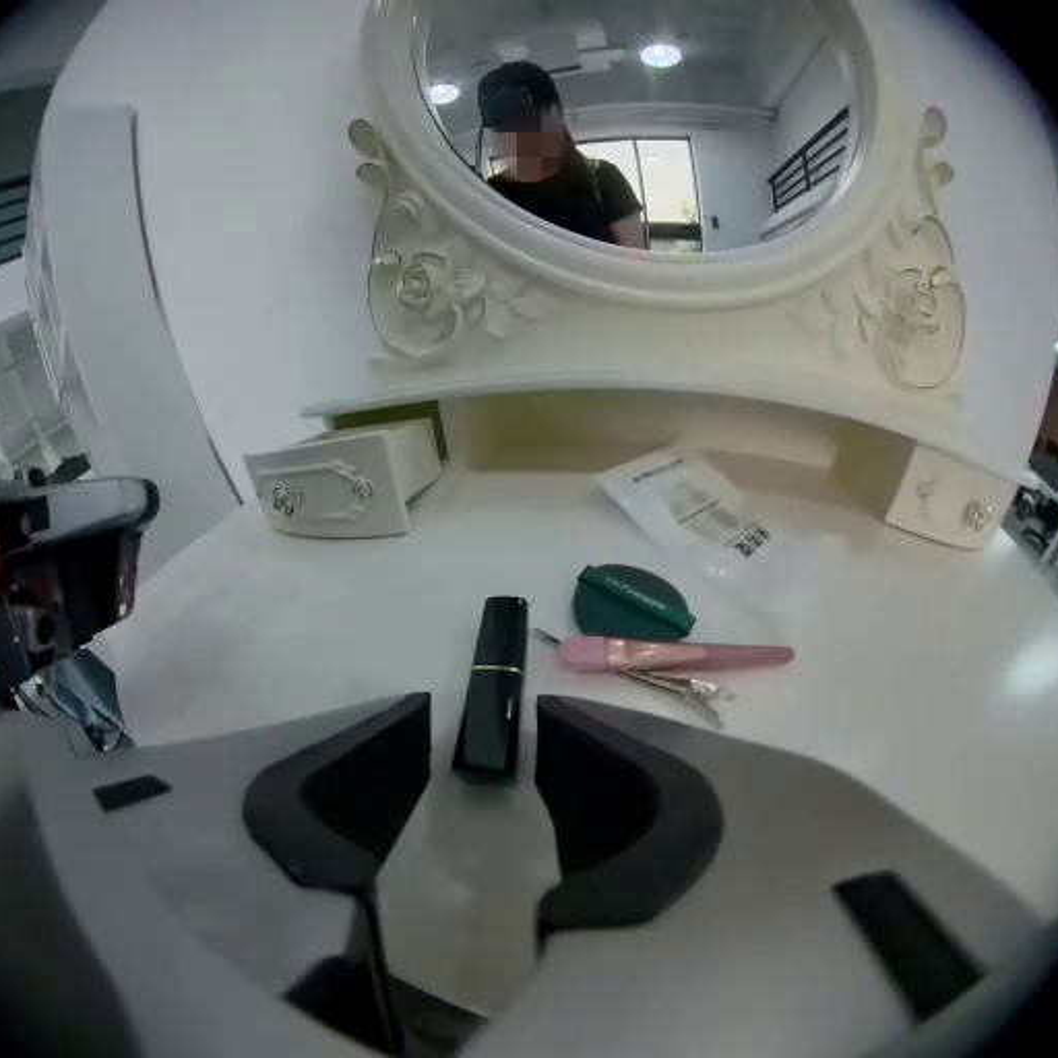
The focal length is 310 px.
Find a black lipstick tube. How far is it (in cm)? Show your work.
Location: (488, 693)
Opposite edges: (467, 687), (521, 691)
Apparent size = √((521 − 467)² + (691 − 687)²) = 54 px
Real size ≈ 2.0 cm
Distance = focal length × real size / apparent size = 310 × 2.0 / 54 = 11.5 cm
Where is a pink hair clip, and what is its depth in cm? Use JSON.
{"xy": [678, 656], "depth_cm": 11.4}
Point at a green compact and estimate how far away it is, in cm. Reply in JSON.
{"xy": [633, 602], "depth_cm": 13.7}
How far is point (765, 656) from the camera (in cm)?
10.7
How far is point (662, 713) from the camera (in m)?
0.10
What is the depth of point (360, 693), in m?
0.13
